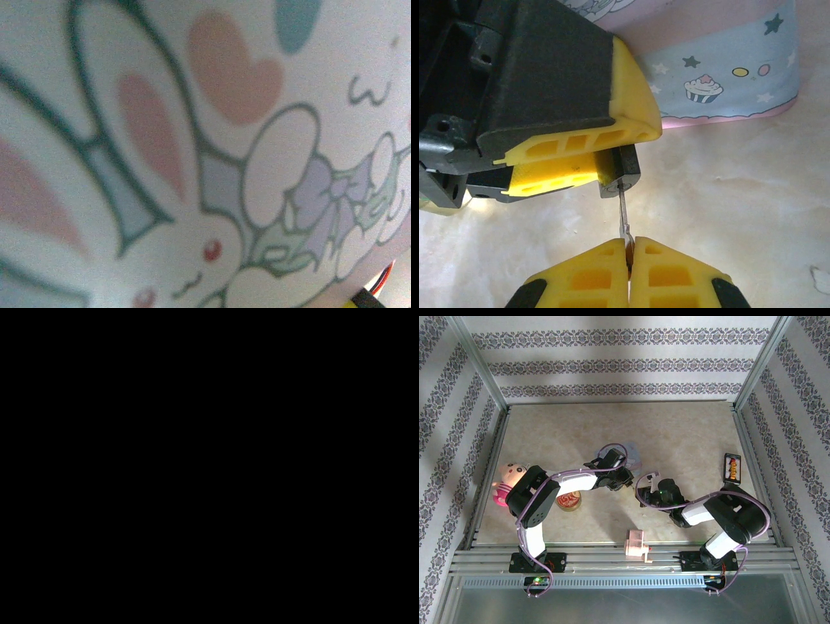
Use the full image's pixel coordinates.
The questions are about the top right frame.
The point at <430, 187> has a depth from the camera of 8.5 centimeters.
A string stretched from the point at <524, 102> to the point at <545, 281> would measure 4.9 centimeters.
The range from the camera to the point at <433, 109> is 7.3 centimeters.
